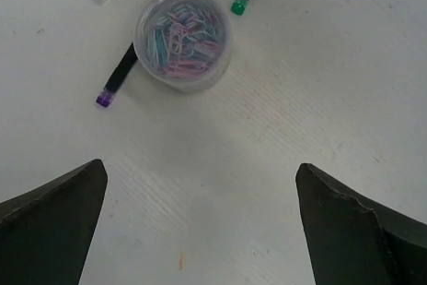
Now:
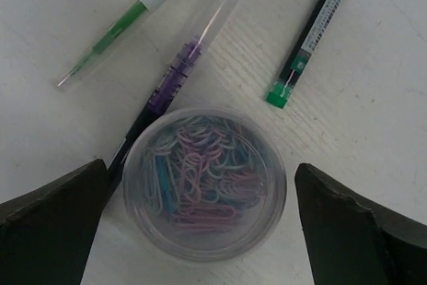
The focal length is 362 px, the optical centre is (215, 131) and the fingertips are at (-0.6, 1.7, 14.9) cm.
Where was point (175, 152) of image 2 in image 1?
[166, 26]
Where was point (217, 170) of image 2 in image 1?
[192, 35]
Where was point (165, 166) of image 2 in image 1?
[160, 35]
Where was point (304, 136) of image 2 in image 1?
[258, 36]
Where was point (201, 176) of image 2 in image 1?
[182, 39]
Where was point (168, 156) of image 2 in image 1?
[162, 29]
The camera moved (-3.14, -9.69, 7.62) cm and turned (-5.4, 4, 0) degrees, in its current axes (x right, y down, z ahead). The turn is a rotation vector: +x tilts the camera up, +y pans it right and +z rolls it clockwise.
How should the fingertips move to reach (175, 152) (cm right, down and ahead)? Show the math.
In image 1: (166, 26)
Lens distortion: small
With the camera's turn undone = (166, 26) rotated by (5.4, -4, 0) degrees = (138, -14)
Disparity in y = -14 - 152 = -166 px
Pixels from centre = -14 - 131 = -145 px
Depth = (focal length · move down - pixels from centre · move ahead) / disparity = (362 · (-9.69) - (-145) · 7.62) / (-166) = (-3507.78 - (-1104.9)) / (-166) = -2402.88 / (-166) = 14.5 cm
Right of the camera = (x - centre x) · depth / focal length = (175 - 215) · 14.5 / 362 = -1.6 cm
Down from the camera = (y - centre y) · depth / focal length = (152 - 131) · 14.5 / 362 = 0.8 cm
Offset = (right, down, depth) - fingertips = (-1.6, 0.8, 14.5) - (-0.6, 1.7, 14.9) = (-1.0, -0.9, -0.4) cm
Between the fingers? yes
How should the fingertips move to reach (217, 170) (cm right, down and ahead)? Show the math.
In image 1: (192, 35)
Lens distortion: small
With the camera's turn undone = (192, 35) rotated by (5.4, -4, 0) degrees = (165, -3)
Disparity in y = -3 - 170 = -173 px
Pixels from centre = -3 - 131 = -134 px
Depth = (focal length · move down - pixels from centre · move ahead) / disparity = (362 · (-9.69) - (-134) · 7.62) / (-173) = (-3507.78 - (-1021.08)) / (-173) = -2486.7 / (-173) = 14.4 cm
Right of the camera = (x - centre x) · depth / focal length = (217 - 215) · 14.4 / 362 = 0.1 cm
Down from the camera = (y - centre y) · depth / focal length = (170 - 131) · 14.4 / 362 = 1.6 cm
Offset = (right, down, depth) - fingertips = (0.1, 1.6, 14.4) - (-0.6, 1.7, 14.9) = (0.7, -0.1, -0.5) cm
Between the fingers? yes
